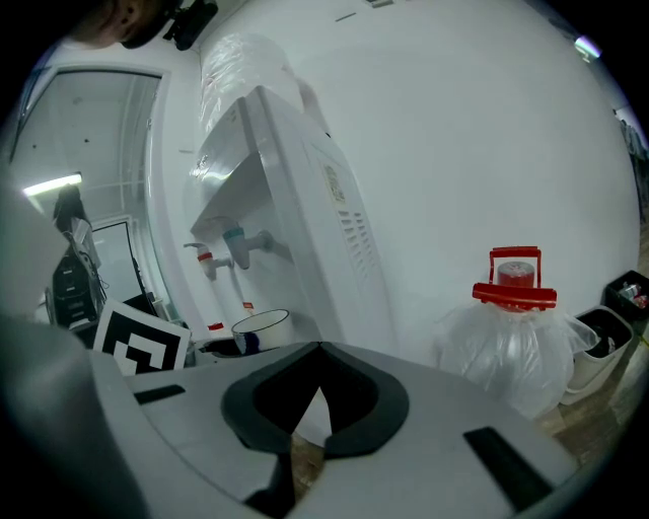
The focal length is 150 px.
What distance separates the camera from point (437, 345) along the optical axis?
0.342 m

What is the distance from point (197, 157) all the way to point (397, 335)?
615 mm

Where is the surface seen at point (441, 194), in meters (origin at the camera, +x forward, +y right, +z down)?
(0.270, 0.256, -0.149)

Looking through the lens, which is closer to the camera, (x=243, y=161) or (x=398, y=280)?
(x=243, y=161)

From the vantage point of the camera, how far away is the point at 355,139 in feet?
1.035

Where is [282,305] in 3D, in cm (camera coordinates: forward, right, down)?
(21.4, -6.1, 6.3)

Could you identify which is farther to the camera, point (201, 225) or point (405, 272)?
point (405, 272)

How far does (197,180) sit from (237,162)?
0.126m

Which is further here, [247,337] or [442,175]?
[442,175]

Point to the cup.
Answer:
(262,328)

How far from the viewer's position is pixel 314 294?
15.8 centimetres

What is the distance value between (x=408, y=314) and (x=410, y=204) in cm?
28.2

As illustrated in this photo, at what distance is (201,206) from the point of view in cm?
20.1

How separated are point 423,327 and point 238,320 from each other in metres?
0.466

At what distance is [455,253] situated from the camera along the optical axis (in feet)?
0.935

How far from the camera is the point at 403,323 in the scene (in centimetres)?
38.4

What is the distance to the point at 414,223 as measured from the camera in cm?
31.4

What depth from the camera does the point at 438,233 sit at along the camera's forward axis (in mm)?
294
